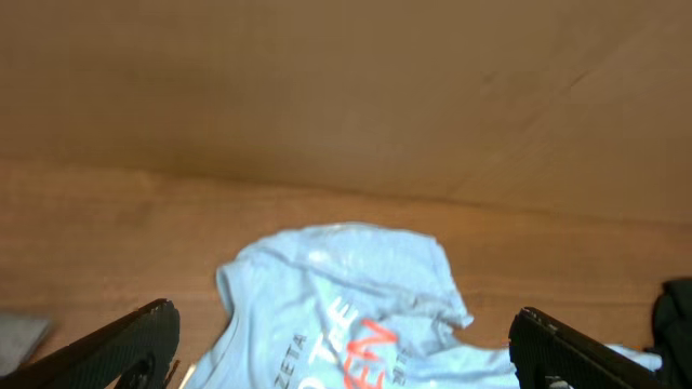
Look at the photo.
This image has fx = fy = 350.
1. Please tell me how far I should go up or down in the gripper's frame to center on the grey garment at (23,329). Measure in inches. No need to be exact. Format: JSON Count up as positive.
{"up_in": -6}
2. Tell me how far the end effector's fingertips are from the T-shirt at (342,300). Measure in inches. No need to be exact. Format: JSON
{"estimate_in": 14}
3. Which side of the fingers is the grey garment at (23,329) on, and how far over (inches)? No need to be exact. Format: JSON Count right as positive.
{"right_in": -10}
